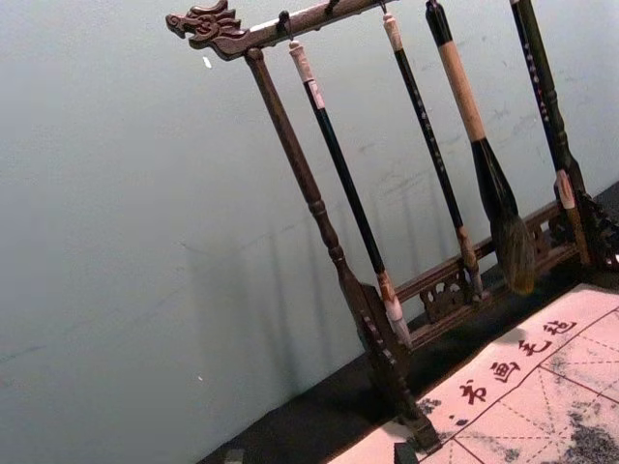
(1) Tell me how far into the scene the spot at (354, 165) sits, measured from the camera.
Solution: 40.6 cm
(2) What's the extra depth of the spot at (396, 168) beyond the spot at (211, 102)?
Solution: 6.7 cm
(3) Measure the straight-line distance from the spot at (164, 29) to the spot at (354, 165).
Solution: 21.7 cm
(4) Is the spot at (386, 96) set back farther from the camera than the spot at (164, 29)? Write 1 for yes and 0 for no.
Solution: 1
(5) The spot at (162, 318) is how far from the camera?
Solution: 36.8 cm
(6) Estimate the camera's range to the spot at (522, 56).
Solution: 44.8 cm
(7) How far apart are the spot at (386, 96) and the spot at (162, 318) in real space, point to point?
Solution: 32.2 cm
